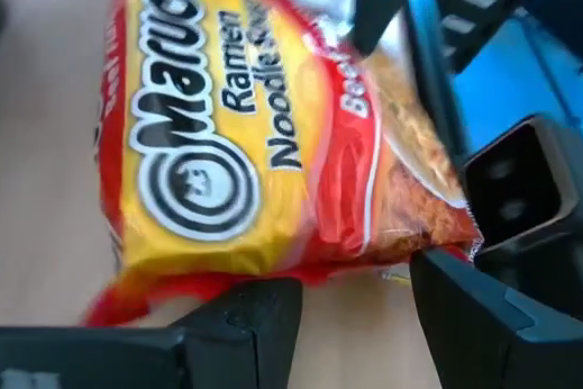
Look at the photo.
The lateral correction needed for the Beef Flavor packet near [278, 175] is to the left.
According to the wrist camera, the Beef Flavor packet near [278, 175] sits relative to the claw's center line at 3.0 centimetres up.
